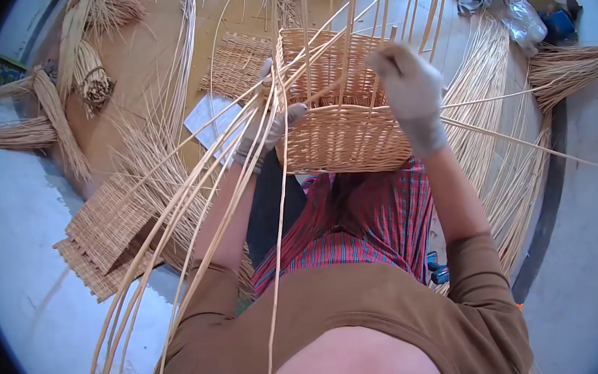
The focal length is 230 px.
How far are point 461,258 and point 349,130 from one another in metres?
0.31

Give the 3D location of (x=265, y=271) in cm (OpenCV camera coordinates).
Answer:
(-8.0, 19.6, 49.7)

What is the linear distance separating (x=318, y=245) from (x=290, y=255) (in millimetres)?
68

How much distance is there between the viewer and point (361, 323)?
189 millimetres

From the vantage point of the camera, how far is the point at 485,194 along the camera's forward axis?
84.7 cm

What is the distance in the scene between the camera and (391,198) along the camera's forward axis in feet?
1.66

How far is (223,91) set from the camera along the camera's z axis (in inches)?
33.74

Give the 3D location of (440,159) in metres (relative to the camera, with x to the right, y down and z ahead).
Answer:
(0.188, -0.035, 0.255)

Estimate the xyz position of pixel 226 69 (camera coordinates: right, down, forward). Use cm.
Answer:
(-31.8, -49.6, 83.7)

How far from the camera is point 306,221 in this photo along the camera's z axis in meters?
0.52

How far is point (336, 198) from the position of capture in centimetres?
76.5

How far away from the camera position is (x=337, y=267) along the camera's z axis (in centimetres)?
28.5

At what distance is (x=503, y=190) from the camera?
2.736 ft

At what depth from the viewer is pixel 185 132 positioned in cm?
86.5
